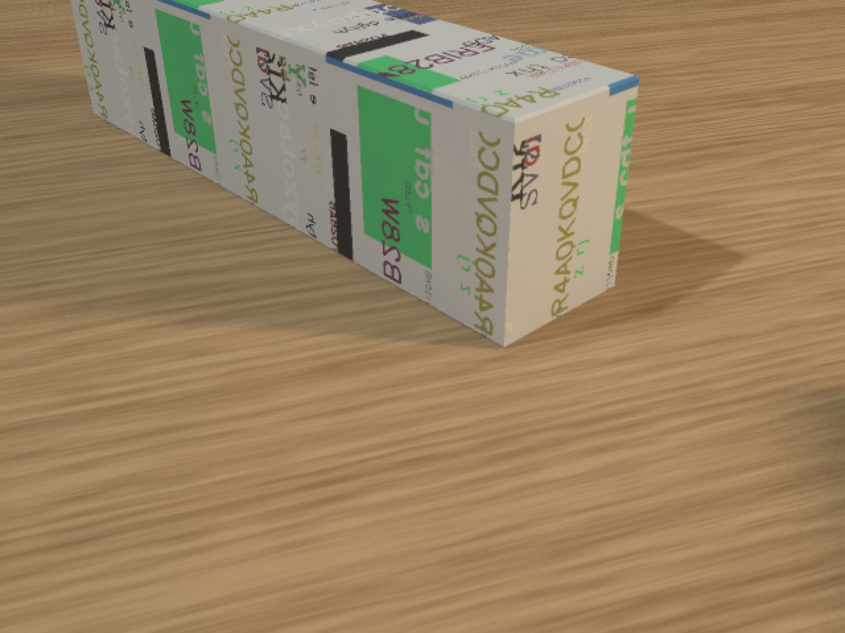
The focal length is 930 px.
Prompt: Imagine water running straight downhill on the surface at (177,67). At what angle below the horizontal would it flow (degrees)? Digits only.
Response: 90

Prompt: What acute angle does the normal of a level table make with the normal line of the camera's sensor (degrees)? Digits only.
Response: 57

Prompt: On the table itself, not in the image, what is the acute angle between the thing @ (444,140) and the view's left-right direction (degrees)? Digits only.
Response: 48

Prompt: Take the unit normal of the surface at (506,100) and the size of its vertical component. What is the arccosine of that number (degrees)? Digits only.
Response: 0

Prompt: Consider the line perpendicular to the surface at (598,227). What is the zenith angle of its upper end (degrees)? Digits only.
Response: 90

